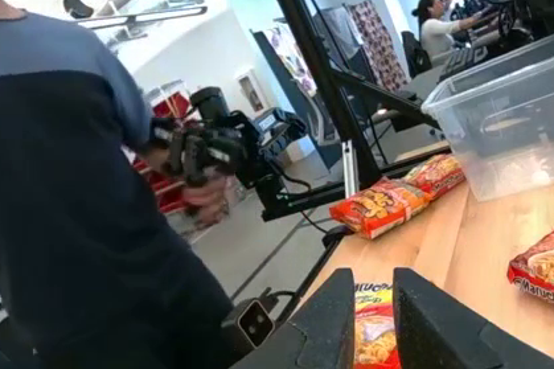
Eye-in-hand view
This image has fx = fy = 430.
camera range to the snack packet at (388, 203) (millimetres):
624
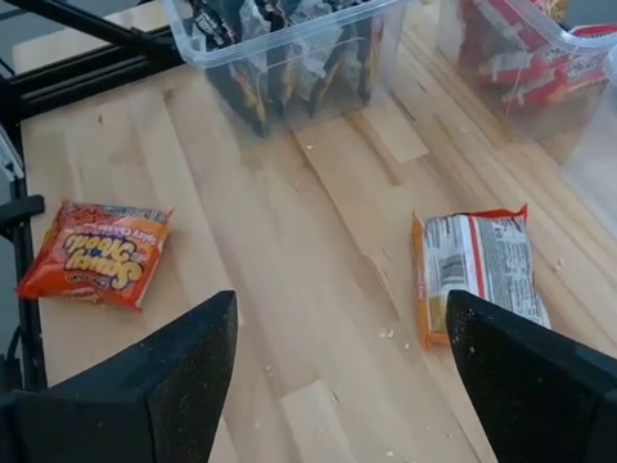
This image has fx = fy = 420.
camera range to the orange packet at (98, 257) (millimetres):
411
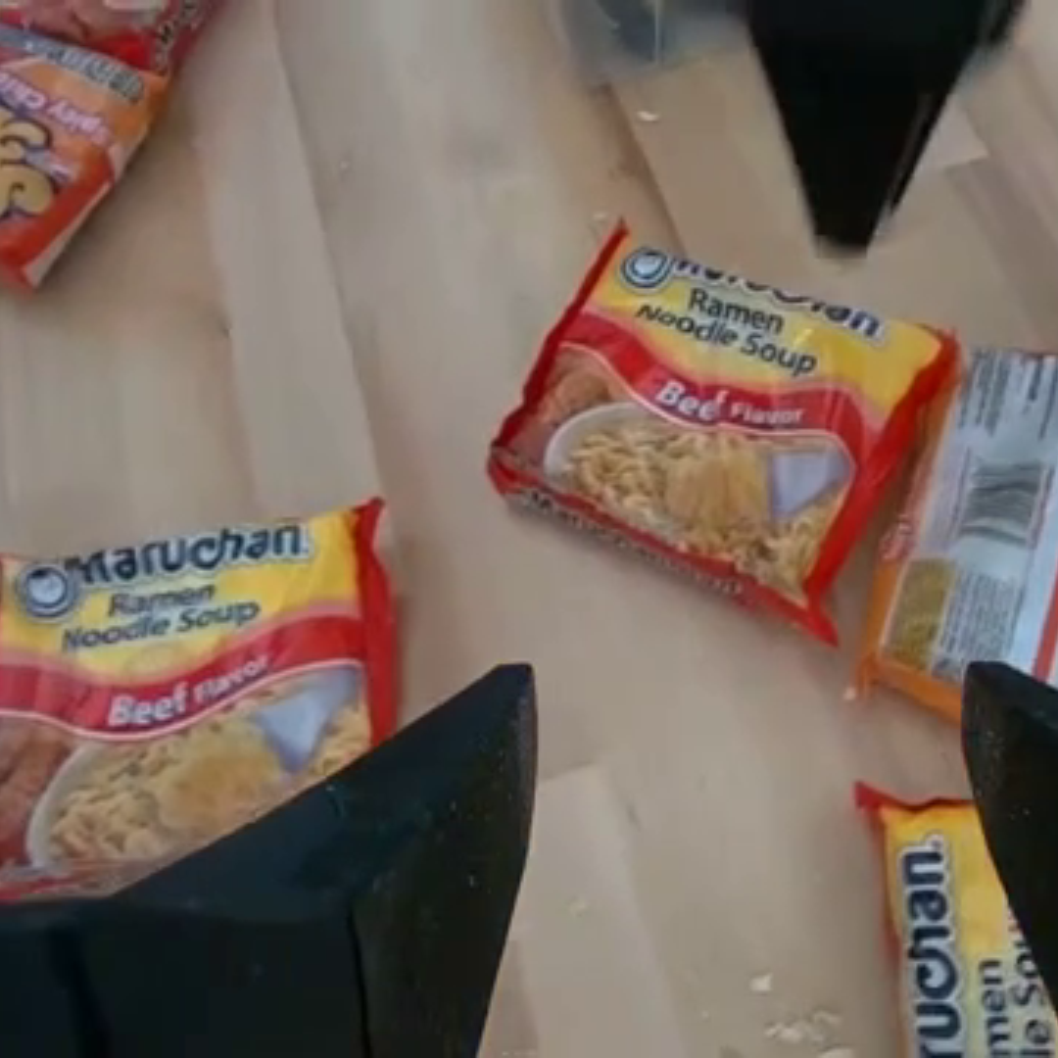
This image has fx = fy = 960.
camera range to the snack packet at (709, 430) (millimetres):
317
